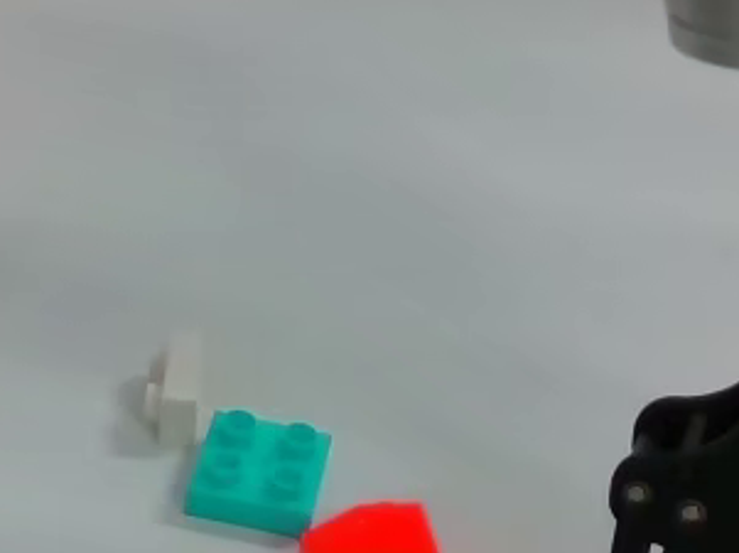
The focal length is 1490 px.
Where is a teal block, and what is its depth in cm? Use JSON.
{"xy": [259, 470], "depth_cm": 36.5}
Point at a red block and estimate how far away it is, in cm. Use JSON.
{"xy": [379, 541], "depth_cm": 34.0}
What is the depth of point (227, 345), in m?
0.42
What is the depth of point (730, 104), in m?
0.54
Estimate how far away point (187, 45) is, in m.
0.55
